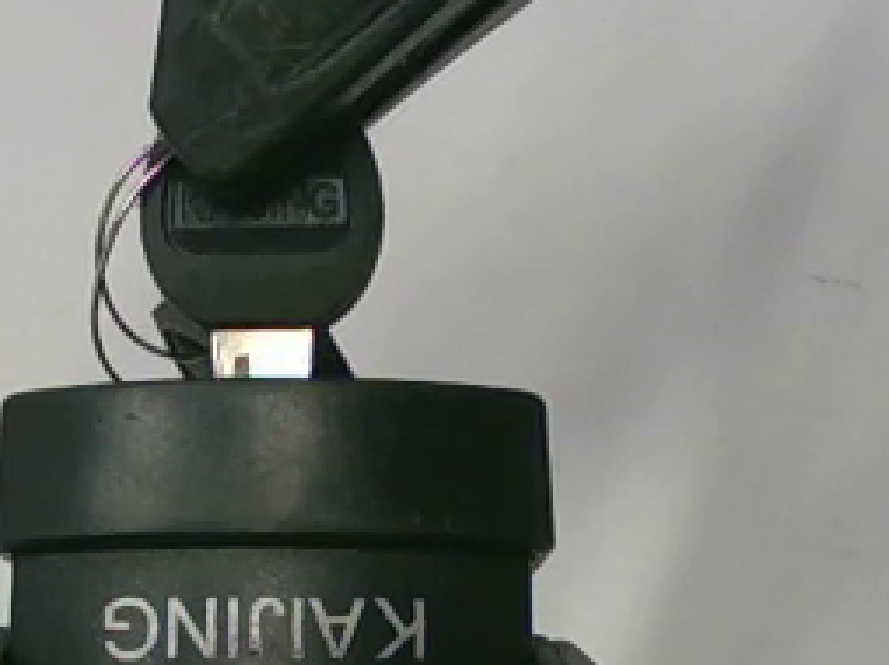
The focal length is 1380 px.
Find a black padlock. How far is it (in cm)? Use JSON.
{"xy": [274, 579], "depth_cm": 12.7}
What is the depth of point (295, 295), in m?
0.142
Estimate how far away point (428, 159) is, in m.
0.456
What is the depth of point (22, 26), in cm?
60.4
